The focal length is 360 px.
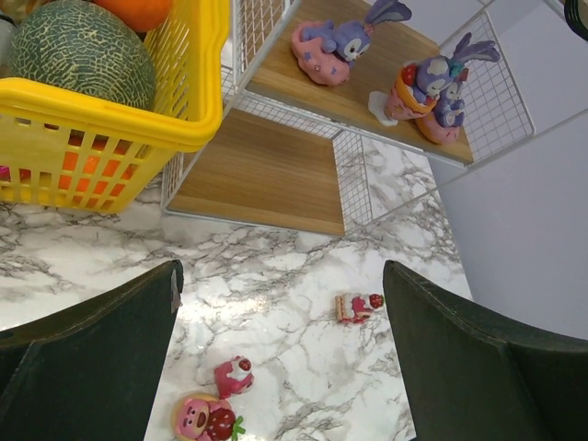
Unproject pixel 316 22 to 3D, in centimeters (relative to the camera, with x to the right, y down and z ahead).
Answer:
(1.9, -17.0, 30.9)

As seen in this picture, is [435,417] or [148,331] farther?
[148,331]

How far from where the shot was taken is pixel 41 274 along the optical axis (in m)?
0.37

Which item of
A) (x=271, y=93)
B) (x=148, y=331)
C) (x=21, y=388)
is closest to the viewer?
(x=21, y=388)

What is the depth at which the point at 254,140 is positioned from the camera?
573 millimetres

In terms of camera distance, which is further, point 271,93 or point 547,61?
point 547,61

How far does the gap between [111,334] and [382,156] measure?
2.390 ft

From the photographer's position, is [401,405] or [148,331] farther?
[401,405]

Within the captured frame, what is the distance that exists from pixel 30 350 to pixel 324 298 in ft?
1.65

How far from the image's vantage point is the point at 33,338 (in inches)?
2.91

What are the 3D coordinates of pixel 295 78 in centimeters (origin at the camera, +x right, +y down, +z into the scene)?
(0.2, -12.0, 30.6)

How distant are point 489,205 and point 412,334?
77.4cm

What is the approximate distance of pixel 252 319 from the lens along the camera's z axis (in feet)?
1.57

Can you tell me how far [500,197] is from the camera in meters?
0.76

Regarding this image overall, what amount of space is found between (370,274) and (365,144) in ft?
0.93

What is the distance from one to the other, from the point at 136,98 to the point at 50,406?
0.32 metres

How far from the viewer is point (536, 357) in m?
0.06

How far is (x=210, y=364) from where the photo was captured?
1.406 ft

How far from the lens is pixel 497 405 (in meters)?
0.07

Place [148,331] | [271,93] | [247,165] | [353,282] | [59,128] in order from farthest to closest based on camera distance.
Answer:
1. [353,282]
2. [247,165]
3. [271,93]
4. [59,128]
5. [148,331]

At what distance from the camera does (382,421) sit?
0.53 meters

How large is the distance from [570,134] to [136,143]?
0.74 m

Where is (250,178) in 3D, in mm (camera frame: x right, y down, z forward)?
(-65, -63, 541)
